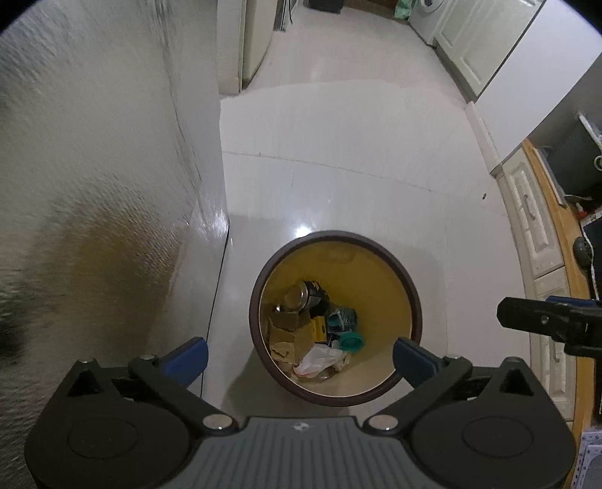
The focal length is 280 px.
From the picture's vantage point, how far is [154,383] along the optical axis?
7.5cm

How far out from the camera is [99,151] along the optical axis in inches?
4.01

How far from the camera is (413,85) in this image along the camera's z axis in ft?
3.547

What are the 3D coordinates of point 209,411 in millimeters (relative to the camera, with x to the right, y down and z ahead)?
(-24, 36, 65)

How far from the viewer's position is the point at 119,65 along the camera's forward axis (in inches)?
3.46

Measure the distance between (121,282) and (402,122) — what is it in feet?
3.640

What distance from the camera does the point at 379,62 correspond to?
3.653 feet

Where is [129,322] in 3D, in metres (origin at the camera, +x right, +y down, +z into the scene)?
(-0.124, 0.035, 0.175)

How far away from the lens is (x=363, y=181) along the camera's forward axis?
0.790 metres

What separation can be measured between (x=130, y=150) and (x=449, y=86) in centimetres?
175.1

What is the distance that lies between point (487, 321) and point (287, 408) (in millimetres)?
628

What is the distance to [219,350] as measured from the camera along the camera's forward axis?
0.577 meters

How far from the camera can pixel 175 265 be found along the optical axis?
0.858 ft

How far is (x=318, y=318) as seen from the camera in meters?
0.558

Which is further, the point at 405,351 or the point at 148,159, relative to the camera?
the point at 148,159

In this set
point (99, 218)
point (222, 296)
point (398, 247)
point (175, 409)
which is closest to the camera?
point (175, 409)

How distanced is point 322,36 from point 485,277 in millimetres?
1463

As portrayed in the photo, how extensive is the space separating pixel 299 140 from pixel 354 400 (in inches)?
29.64

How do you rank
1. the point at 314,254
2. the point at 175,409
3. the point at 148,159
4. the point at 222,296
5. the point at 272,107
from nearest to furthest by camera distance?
the point at 175,409 < the point at 148,159 < the point at 314,254 < the point at 222,296 < the point at 272,107

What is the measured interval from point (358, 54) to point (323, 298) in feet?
4.406

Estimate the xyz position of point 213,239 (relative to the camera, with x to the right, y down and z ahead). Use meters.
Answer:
(-0.148, -0.060, 0.459)

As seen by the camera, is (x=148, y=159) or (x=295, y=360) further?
(x=295, y=360)

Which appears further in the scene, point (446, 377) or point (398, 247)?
point (398, 247)
